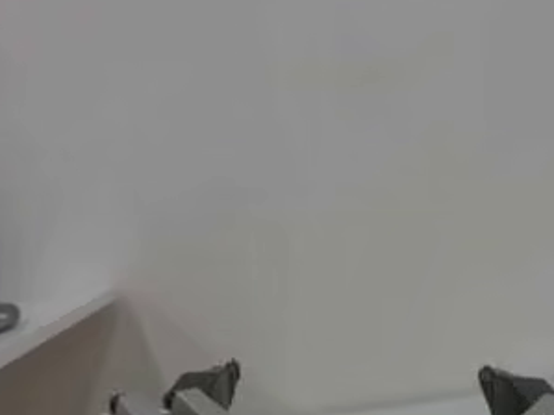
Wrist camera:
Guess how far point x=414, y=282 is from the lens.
0.705 metres or so.
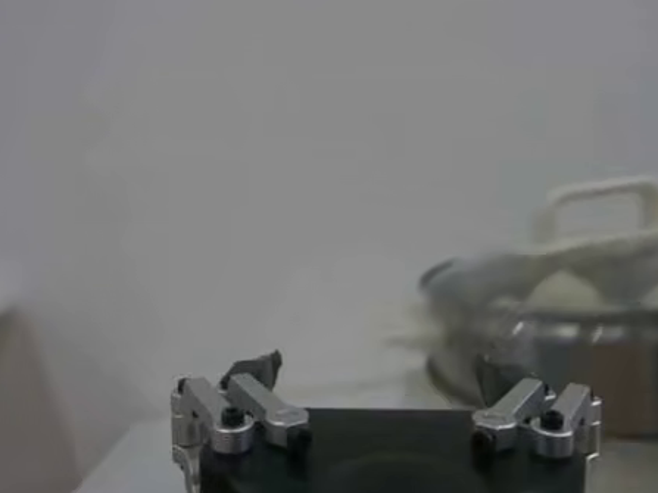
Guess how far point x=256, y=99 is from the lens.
0.557 metres or so.
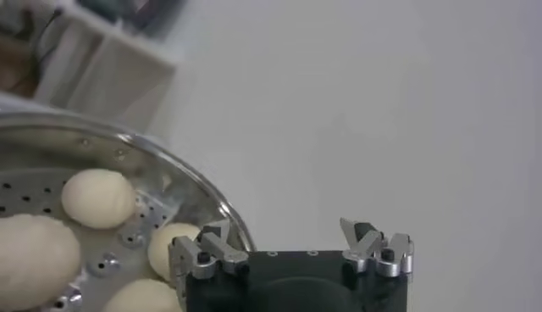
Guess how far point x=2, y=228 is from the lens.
0.213 metres or so.
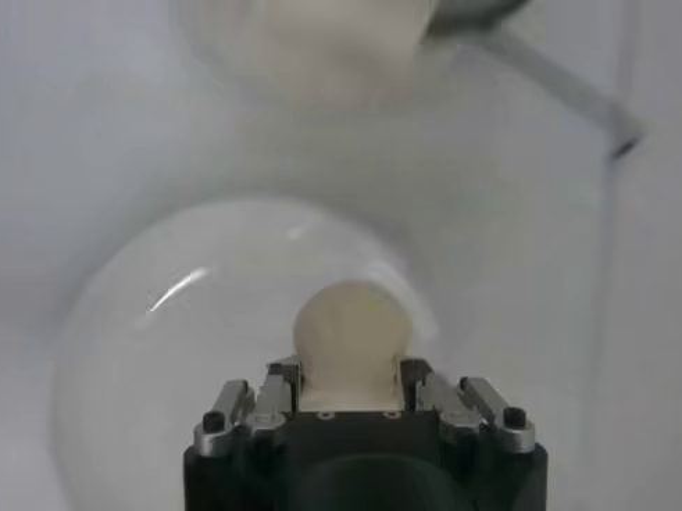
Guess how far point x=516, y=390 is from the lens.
0.451 metres or so.
